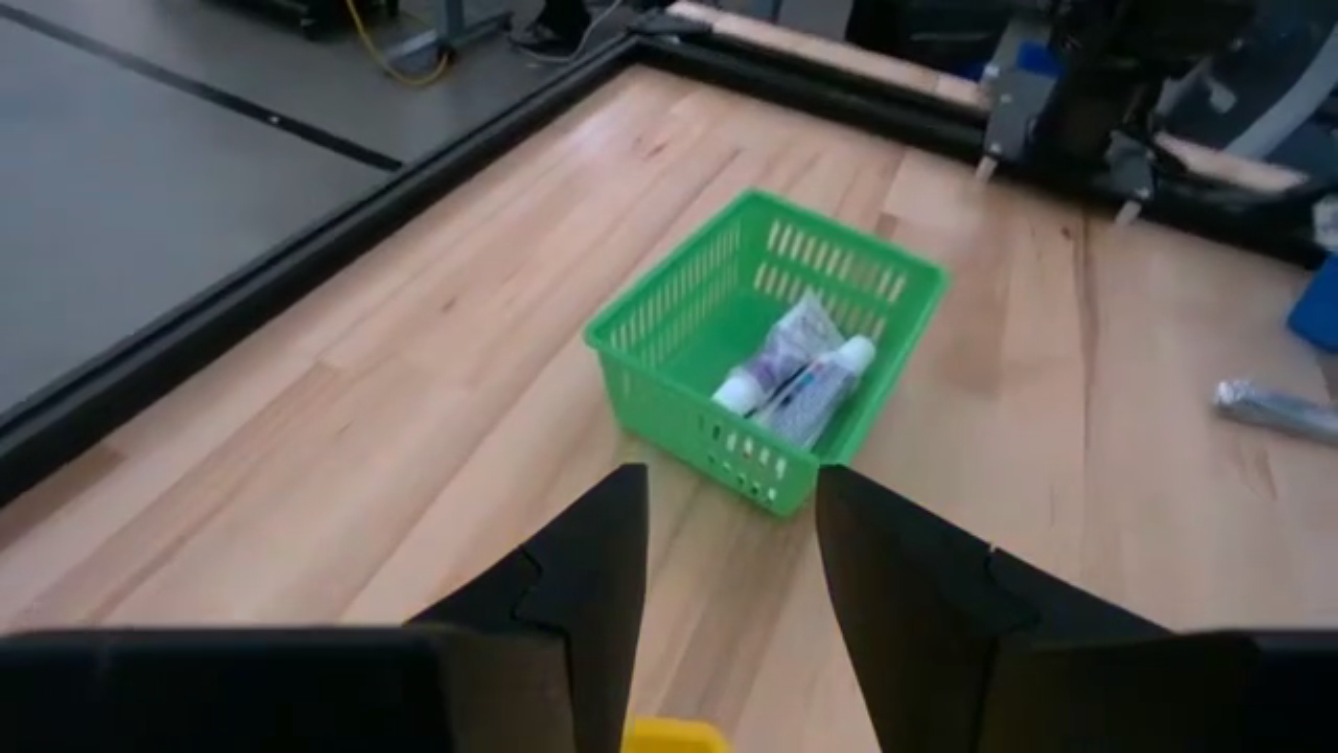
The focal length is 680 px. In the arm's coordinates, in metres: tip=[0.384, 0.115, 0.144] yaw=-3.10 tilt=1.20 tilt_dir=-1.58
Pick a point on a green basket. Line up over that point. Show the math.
Green basket: pixel (690, 321)
Where the gripper would land: (670, 727)
Error right in the picture: about 0.012 m
Error up in the picture: about 0.203 m
Picture right, in the arm's axes = (cos(yaw), sin(yaw)) = (cos(-3.10), sin(-3.10)) = (-0.999, -0.042)
Picture up, in the arm's axes = (-sin(yaw), cos(yaw)) = (0.042, -0.999)
Move = error right * picture right + error up * picture up = 0.012 * (-0.999, -0.042) + 0.203 * (0.042, -0.999) = (-0.003, -0.203) m
New position = tip + move = (0.384, 0.115) + (-0.003, -0.203) = (0.381, -0.088) m
Length of the move = sqrt((-0.003)^2 + (-0.203)^2) = 0.203 m
Lined up before the move (within 0.02 m)? 0.203 >= 0.02, so no
